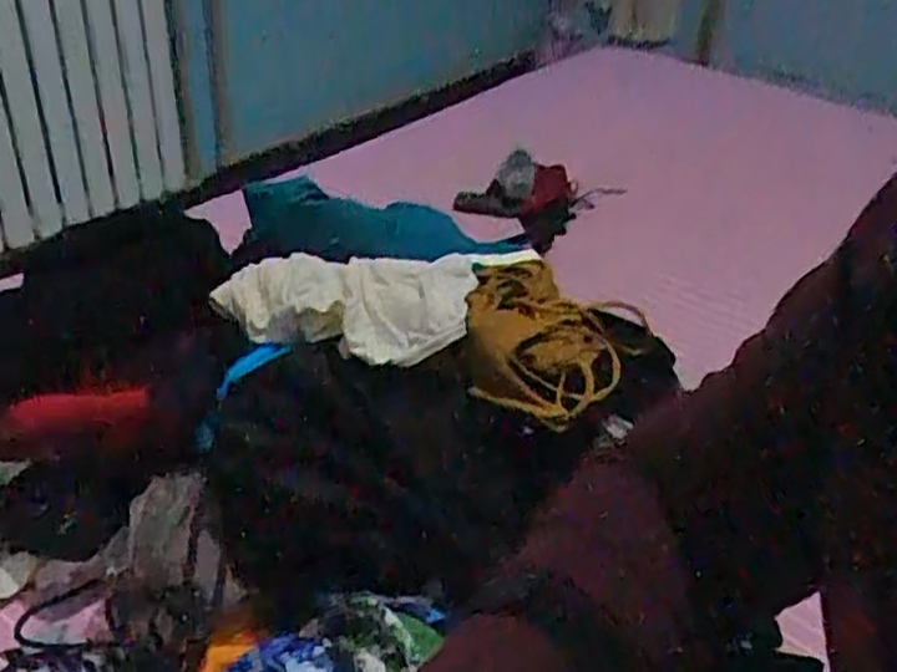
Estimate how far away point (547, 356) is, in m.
0.632
